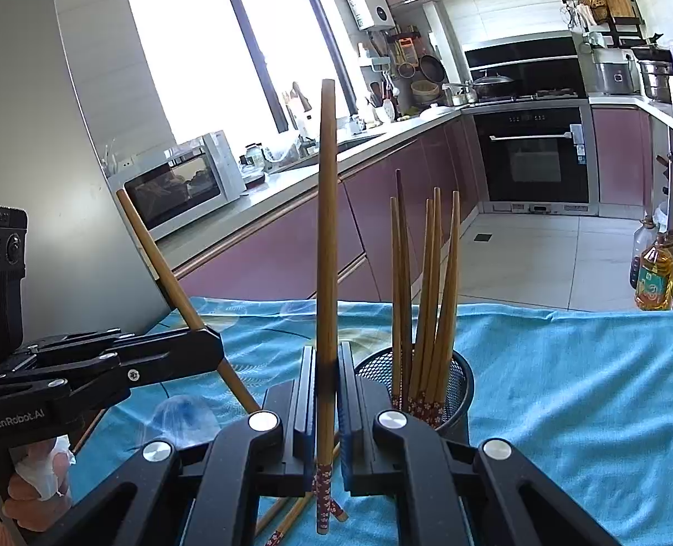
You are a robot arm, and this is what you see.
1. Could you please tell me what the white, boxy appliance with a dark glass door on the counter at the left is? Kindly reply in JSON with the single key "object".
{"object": "microwave oven"}
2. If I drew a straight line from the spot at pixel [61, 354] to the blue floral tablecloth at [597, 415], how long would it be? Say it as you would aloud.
thirty-eight centimetres
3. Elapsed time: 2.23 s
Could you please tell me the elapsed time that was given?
The elapsed time given is 2.23 s.
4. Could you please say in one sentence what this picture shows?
The picture shows robotic grippers handling wooden chopsticks over a blue-covered table in a kitchen.
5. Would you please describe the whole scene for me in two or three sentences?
A black robotic gripper holds a wooden chopstick upright above a table covered with a blue cloth, with more chopsticks standing in a black mesh holder and others lying on the cloth. A second robotic gripper on the left is holding another chopstick. Behind the table is a kitchen with purple cabinets, pale countertops, a bright window and a built-in oven.
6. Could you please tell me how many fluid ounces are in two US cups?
There are 16 US fluid ounces in two US cups.
